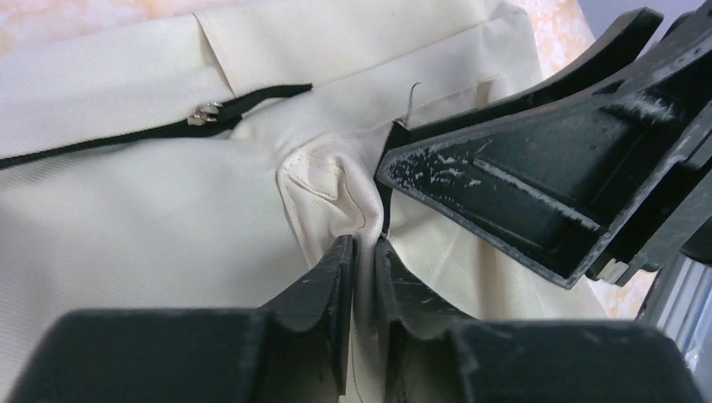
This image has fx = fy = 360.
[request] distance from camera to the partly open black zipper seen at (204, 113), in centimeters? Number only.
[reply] 15.9
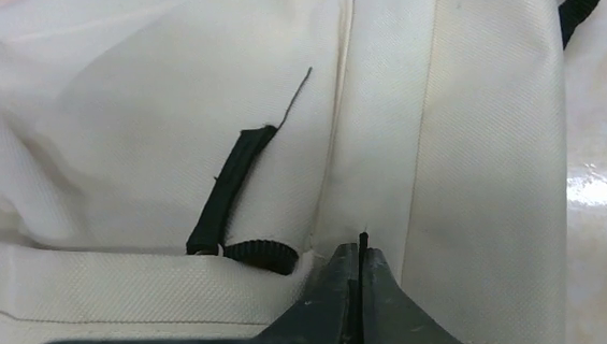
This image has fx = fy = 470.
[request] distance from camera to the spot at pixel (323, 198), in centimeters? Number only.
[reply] 16.1
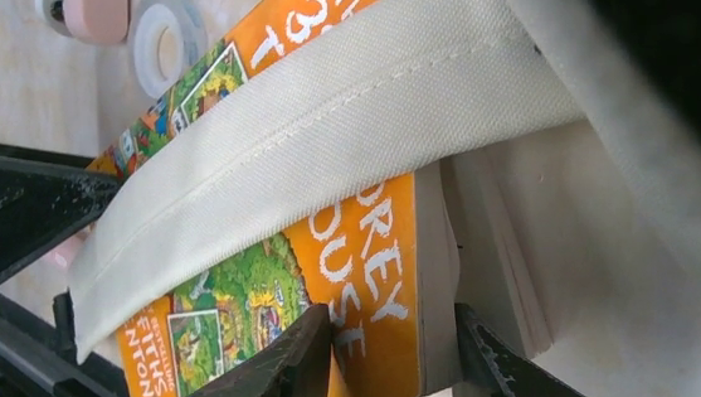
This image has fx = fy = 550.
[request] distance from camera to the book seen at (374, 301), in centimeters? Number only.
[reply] 13.4
